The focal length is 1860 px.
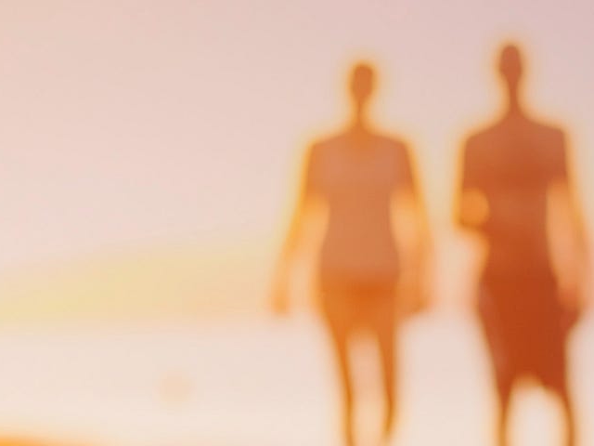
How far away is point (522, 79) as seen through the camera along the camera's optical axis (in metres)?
8.18

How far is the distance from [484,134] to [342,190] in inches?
29.6

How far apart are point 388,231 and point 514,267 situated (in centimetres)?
71

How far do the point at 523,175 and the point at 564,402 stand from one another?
1.03m

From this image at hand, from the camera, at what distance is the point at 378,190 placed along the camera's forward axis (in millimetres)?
8548

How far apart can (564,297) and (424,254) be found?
76 centimetres

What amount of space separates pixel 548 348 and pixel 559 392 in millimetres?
237

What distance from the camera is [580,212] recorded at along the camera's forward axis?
317 inches

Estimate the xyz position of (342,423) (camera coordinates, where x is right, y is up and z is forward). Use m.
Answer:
(0.22, -0.95, 8.89)

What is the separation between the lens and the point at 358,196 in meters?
8.54

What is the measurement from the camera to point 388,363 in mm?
8778

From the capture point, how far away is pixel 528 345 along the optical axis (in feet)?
26.8

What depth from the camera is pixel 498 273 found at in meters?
8.11

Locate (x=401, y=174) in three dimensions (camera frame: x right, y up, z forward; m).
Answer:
(0.48, 0.22, 8.60)

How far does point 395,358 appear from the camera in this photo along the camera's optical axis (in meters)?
8.80

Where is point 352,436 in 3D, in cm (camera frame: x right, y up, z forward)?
(26, -102, 891)

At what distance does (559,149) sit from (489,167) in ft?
1.01

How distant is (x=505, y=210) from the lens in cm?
805
